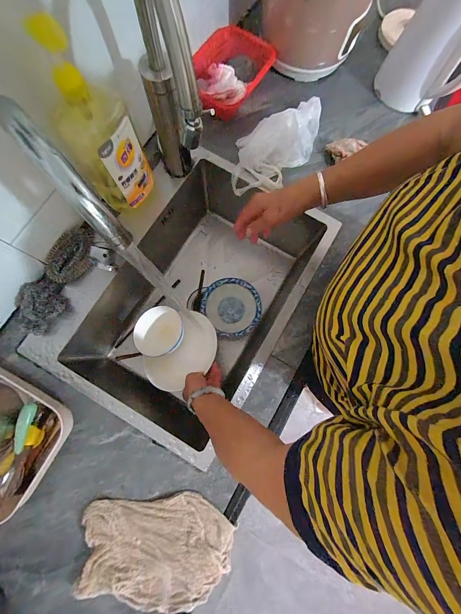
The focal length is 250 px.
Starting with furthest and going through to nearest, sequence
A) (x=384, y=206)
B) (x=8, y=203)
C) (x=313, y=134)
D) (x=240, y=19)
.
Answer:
(x=240, y=19), (x=313, y=134), (x=8, y=203), (x=384, y=206)

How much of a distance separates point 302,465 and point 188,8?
0.87 metres

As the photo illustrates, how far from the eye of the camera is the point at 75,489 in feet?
1.45

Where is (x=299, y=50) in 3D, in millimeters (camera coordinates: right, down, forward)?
(154, -572, 560)

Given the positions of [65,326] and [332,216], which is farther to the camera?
[332,216]

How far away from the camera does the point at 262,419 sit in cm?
47.7

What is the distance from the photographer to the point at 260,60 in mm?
611

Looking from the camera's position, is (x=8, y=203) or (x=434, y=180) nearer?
(x=434, y=180)

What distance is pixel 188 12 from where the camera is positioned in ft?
1.83

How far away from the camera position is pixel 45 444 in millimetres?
430

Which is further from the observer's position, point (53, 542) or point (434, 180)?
point (53, 542)

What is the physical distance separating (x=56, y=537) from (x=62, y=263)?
487mm

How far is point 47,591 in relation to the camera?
0.42 m

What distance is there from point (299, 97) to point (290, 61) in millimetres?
74

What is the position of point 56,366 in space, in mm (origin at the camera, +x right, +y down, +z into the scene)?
(-330, 113, 477)

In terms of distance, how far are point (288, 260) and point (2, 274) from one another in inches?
25.28

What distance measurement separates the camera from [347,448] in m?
0.20

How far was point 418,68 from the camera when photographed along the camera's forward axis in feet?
1.81

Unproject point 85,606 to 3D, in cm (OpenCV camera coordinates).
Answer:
(-23.8, 49.2, 41.2)

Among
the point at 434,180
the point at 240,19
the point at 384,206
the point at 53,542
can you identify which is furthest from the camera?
the point at 240,19

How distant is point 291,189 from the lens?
1.324 feet

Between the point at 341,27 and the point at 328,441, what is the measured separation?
0.78m

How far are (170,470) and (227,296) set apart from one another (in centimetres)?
42.0
